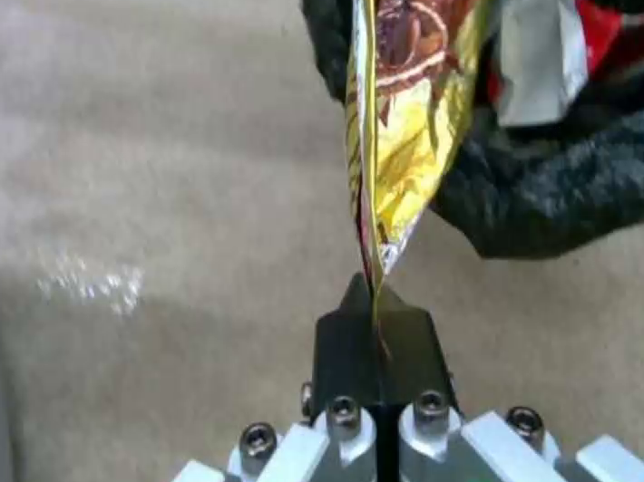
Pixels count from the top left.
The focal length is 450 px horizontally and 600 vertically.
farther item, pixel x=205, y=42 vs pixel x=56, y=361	Pixel x=205, y=42.
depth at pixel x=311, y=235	507 millimetres.
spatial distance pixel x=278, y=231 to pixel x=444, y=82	373 millimetres.
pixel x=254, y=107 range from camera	615 millimetres.
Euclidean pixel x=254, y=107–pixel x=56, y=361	332 millimetres.
